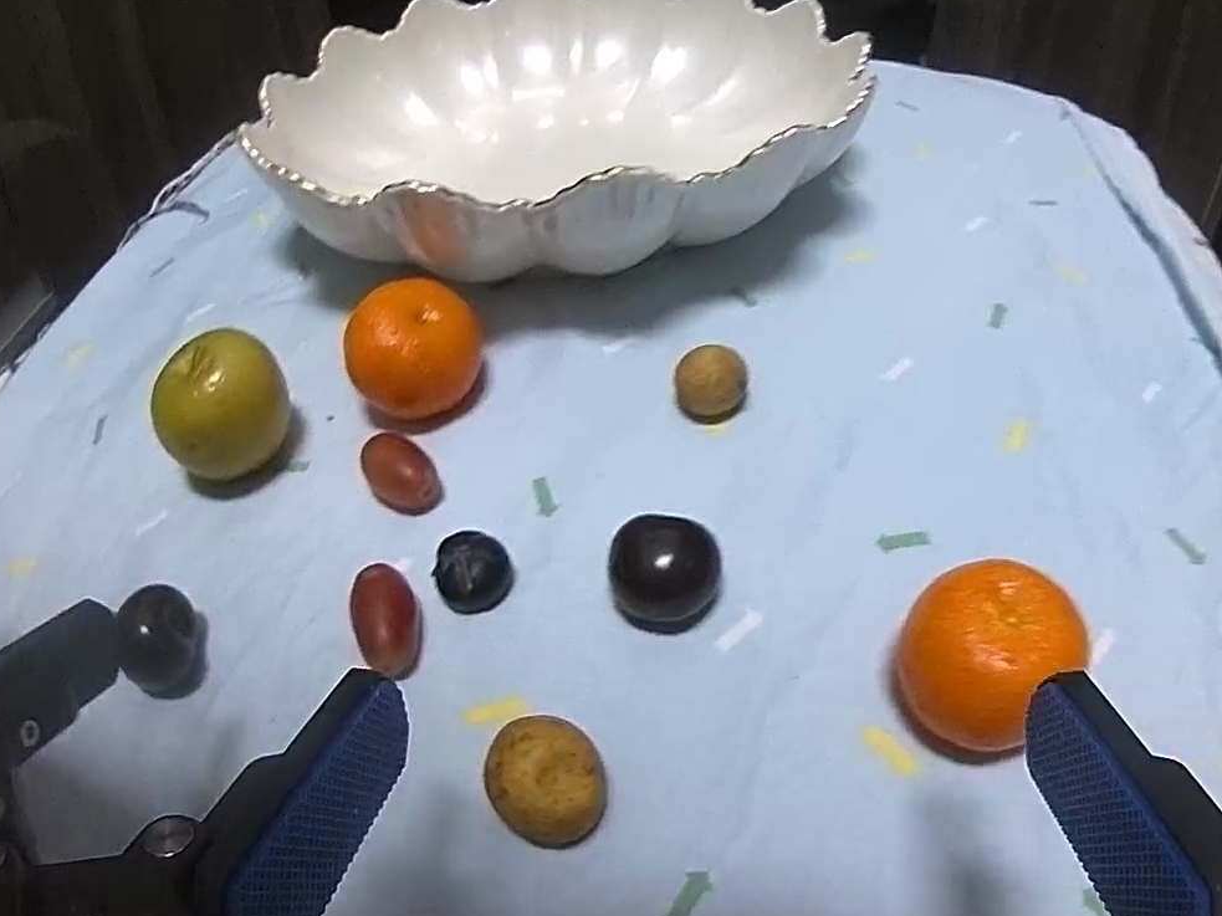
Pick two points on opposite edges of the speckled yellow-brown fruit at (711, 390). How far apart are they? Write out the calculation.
True size: about 2.3 cm
Endpoints: (711, 344), (711, 421)
Size in the image = 421 - 344 = 77 px
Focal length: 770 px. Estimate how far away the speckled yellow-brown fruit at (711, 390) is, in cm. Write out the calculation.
Depth = focal length * true size / size in the image = 770 * 2.3 / 77 = 23.0 cm
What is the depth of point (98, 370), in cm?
24.6
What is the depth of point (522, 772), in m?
0.139
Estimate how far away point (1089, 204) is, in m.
0.335
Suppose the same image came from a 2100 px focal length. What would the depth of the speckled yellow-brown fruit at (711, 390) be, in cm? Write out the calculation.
Depth = focal length * true size / size in the image = 2100 * 2.3 / 77 = 62.7 cm
